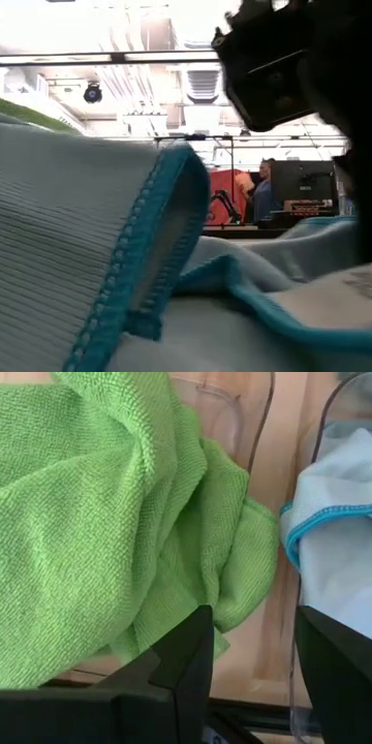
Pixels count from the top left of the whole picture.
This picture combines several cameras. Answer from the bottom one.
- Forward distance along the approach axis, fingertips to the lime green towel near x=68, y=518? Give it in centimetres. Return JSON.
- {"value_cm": 5.2}
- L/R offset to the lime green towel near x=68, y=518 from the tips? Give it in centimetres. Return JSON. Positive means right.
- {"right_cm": -8.1}
